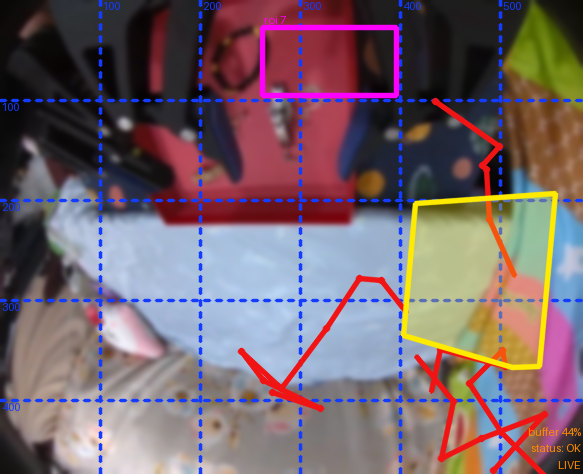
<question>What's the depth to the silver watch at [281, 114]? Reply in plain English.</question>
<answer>Roughly 18.9 cm from the viewpoint.</answer>
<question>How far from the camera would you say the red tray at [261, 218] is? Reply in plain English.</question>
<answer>Approximately 25.0 cm.</answer>
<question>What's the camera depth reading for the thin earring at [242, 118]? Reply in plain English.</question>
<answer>Depth: 20.4 cm.</answer>
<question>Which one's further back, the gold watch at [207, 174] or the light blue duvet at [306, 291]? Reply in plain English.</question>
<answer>The light blue duvet is the more distant one.</answer>
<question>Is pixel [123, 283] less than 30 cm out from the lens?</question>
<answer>nope</answer>
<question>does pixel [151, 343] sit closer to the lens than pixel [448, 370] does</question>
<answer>nope</answer>
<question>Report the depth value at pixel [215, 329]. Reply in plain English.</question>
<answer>I'd estimate 61.5 cm.</answer>
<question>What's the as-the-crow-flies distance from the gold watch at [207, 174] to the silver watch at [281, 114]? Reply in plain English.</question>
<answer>They're about 11.7 cm apart.</answer>
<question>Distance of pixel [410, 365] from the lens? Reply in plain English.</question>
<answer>Its depth is about 59.6 cm.</answer>
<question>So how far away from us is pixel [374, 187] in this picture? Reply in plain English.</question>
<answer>The depth is 24.6 cm.</answer>
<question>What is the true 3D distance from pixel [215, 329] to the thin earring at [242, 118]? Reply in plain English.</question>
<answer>Best guess: 60.4 cm.</answer>
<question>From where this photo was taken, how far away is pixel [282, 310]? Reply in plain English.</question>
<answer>The camera is 42.4 cm from pixel [282, 310].</answer>
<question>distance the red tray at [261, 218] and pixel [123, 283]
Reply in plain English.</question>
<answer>Around 58.5 cm, point to point.</answer>
